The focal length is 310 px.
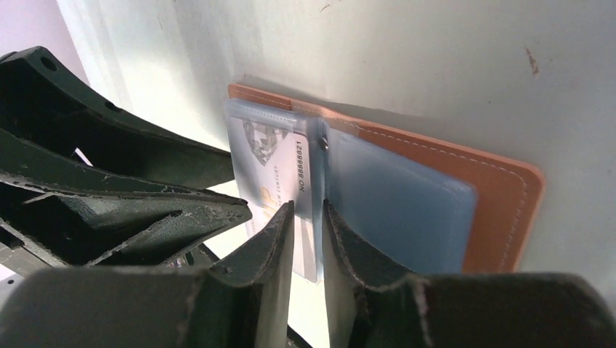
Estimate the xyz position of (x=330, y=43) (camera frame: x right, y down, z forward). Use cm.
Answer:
(0.7, -5.0, 11.9)

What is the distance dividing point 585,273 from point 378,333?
7.4 centimetres

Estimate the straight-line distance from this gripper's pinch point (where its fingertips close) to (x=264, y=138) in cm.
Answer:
4.0

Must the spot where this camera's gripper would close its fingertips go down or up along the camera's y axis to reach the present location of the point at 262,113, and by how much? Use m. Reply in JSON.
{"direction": "up", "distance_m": 0.046}

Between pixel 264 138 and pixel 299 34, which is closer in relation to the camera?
pixel 299 34

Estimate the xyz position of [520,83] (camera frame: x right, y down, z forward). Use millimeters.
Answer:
(53, -23, 78)

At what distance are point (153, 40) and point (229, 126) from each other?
0.486ft

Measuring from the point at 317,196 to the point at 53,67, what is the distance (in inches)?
5.86

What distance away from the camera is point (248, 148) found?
16.6 centimetres

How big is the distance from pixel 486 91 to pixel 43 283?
0.321ft

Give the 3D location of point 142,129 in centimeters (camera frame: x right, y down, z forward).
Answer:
(-9.4, -2.5, 17.4)

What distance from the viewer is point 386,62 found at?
10.4 centimetres

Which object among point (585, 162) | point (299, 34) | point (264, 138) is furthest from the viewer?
point (264, 138)

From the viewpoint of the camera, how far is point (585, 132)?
7.2cm

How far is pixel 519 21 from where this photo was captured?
0.073 m

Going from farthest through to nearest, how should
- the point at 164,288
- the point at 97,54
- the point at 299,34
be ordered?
the point at 97,54
the point at 299,34
the point at 164,288

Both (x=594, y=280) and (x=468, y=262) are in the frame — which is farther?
(x=468, y=262)

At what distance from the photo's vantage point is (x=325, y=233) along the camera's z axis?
11.4 cm

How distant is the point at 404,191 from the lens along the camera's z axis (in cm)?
10.8

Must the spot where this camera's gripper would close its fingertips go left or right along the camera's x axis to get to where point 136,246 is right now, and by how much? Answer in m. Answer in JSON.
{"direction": "left", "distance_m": 0.088}

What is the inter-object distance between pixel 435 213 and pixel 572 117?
0.044 m

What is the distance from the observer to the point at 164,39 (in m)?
0.239

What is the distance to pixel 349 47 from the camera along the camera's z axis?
11.3 centimetres

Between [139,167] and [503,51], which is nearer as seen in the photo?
[503,51]

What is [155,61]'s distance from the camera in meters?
0.272

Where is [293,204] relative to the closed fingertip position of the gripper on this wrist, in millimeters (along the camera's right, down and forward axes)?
(-7, -3, -4)

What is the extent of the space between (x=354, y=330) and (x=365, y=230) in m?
0.075
